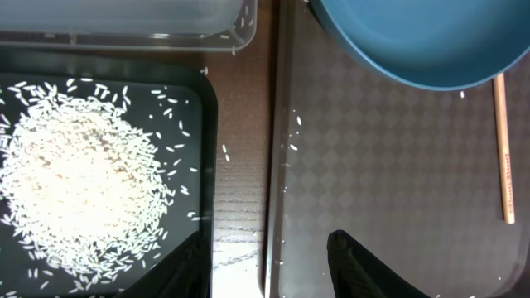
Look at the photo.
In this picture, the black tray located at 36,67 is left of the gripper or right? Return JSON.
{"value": "left"}
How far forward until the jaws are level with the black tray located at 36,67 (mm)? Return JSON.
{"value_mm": 106}
